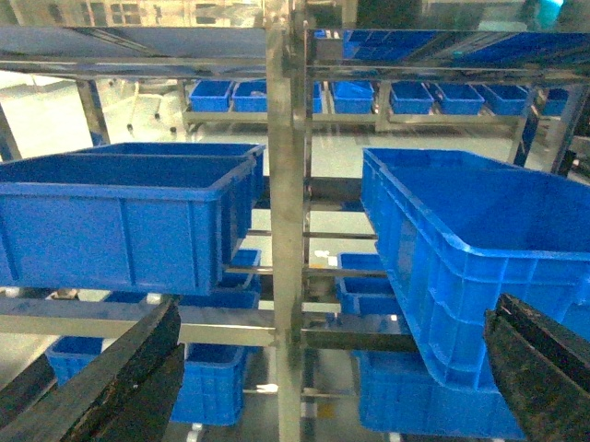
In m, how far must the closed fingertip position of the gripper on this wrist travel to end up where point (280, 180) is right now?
0.321

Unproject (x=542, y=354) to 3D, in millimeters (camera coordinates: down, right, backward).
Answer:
(28, 53, -82)

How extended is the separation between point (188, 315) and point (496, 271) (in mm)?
409

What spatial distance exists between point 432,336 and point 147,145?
3.481ft

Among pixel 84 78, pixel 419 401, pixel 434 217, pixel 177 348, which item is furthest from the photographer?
pixel 84 78

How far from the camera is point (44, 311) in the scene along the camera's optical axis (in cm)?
54.7

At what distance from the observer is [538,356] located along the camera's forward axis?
8.3cm

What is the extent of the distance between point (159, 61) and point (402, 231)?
1.598 ft

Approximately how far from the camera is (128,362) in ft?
0.244

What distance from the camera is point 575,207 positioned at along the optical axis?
63.6 cm

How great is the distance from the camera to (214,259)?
1.856ft

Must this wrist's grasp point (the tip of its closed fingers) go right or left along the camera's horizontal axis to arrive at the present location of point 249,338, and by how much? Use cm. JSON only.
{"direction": "left", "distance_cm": 8.6}

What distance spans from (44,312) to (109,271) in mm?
106

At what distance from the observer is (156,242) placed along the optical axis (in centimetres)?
54.2

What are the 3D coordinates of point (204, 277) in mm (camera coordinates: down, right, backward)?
(72, -149, -562)

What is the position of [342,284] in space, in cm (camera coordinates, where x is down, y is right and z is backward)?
(17.3, 12.3, -116.7)

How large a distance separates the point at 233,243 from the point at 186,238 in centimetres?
15.3

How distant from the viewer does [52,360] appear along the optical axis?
2.617 ft

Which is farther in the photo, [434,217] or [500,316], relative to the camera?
[434,217]

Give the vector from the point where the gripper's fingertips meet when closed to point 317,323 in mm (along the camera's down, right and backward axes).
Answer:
(112, 12, -435)

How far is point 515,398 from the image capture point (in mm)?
90

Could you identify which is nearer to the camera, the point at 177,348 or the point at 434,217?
the point at 177,348

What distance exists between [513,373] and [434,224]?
33.2 centimetres

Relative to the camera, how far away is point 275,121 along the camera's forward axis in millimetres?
380

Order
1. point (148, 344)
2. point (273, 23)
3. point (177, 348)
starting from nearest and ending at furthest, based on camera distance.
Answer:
1. point (148, 344)
2. point (177, 348)
3. point (273, 23)

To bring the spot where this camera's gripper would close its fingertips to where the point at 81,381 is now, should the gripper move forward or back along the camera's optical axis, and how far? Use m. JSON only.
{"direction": "back", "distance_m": 0.031}
